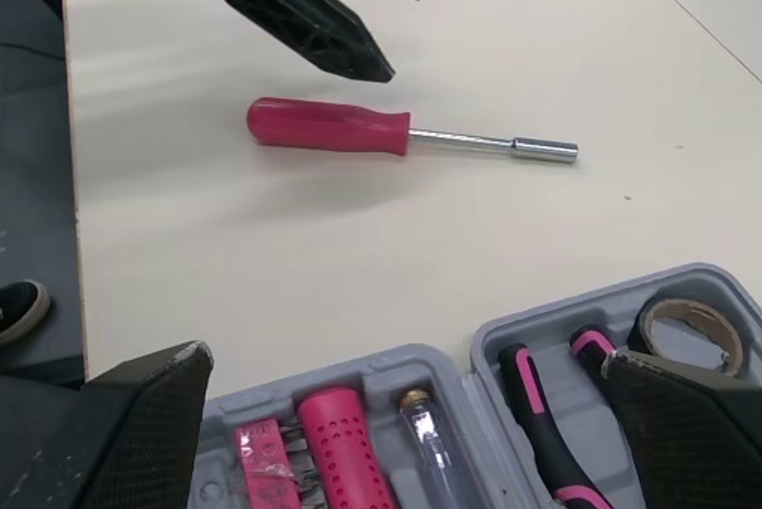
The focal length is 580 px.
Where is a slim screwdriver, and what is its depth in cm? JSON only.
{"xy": [279, 121], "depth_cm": 30.8}
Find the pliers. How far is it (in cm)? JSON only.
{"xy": [285, 5], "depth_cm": 24.2}
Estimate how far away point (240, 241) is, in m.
0.28
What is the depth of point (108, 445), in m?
0.06
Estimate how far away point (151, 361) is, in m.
0.08
